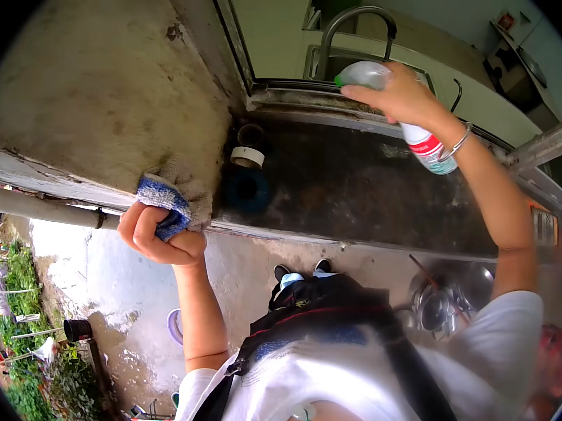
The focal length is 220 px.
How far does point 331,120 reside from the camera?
335 millimetres

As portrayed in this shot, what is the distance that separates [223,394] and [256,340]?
0.104 metres

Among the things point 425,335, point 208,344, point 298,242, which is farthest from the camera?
point 298,242

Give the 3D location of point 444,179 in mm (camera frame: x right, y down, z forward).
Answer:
(307, -64, 320)

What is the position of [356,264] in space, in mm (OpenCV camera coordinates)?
(517, 367, 1381)

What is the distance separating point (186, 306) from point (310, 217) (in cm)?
23.6

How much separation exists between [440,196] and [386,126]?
6.34 inches

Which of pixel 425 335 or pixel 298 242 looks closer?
pixel 425 335

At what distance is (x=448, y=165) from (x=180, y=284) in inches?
16.69

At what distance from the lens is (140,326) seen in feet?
5.209

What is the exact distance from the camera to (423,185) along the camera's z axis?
0.324 m

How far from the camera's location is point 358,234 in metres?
0.326

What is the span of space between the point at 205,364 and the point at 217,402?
0.127 meters

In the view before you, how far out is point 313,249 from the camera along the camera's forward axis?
1425 mm

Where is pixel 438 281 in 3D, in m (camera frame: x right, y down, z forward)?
(0.976, 0.427, 1.031)

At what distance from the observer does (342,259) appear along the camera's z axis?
4.477 feet

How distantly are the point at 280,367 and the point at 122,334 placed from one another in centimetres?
249.1

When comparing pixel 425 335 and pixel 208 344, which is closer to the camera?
pixel 425 335

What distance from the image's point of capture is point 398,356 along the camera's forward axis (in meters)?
0.163

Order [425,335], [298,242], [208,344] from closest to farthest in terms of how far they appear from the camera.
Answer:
[425,335] < [208,344] < [298,242]

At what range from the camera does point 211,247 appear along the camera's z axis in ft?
5.300

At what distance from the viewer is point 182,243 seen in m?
0.199
